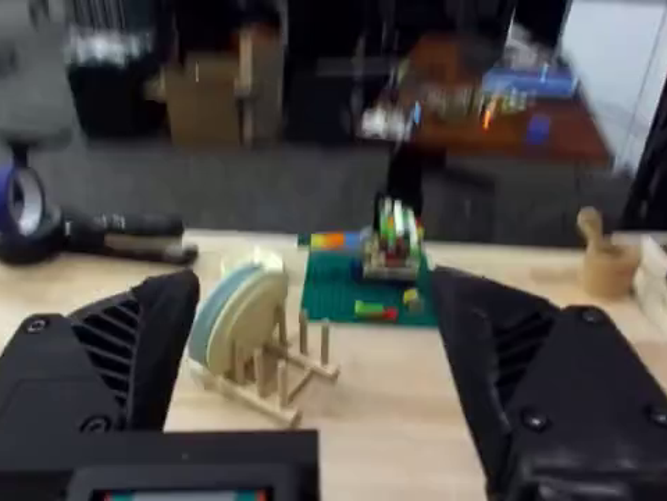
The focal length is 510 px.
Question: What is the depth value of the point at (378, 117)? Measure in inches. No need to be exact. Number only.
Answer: 57

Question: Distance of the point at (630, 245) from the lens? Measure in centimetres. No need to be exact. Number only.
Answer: 64

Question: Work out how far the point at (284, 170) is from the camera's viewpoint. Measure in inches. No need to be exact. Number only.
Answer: 121

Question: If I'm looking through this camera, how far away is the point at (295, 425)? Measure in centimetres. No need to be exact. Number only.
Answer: 46

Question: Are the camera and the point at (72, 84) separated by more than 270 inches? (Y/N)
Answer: N

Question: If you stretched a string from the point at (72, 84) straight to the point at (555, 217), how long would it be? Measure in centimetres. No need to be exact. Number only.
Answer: 286

